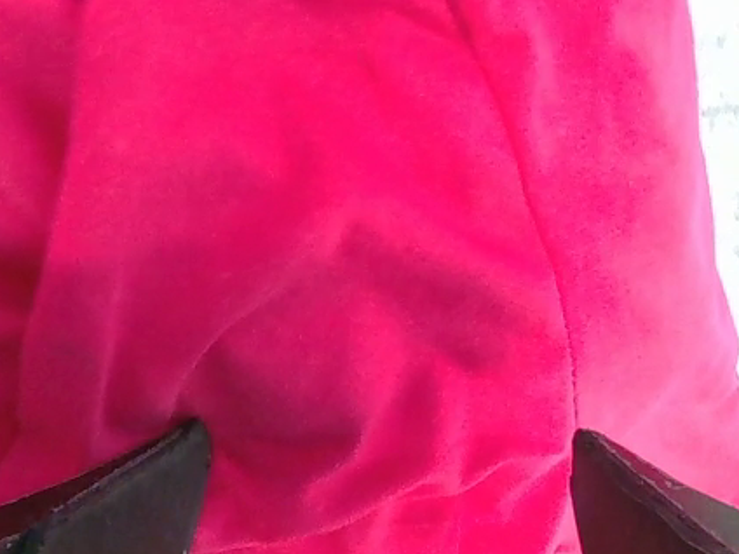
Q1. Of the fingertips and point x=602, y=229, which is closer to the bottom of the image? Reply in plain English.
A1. The fingertips are nearer the bottom of the image than point x=602, y=229.

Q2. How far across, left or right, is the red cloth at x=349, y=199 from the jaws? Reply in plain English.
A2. About 0.007 m left, I think.

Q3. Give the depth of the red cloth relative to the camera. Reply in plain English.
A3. 0.140 m from the camera.

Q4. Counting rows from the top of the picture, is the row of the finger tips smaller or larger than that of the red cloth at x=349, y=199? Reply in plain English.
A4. The row number is larger for the finger tips.

